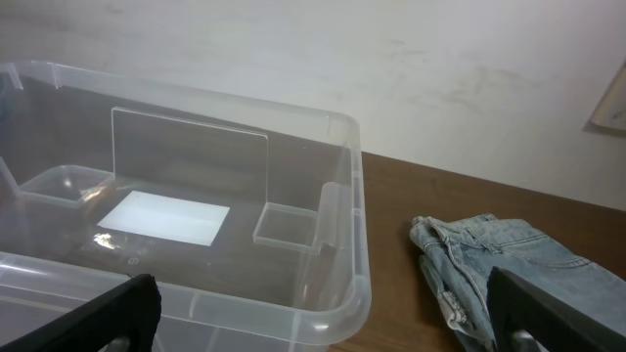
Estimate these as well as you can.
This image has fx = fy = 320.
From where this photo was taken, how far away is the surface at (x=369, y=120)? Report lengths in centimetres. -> 60.6 centimetres
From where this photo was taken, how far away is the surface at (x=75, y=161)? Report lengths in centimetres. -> 41.9 centimetres
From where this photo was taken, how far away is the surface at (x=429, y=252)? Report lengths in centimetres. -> 33.4 centimetres
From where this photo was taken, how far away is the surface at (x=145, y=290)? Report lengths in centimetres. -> 8.2 centimetres
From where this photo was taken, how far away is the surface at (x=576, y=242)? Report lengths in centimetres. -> 46.2 centimetres
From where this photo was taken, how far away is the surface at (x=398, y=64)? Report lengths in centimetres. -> 54.8 centimetres
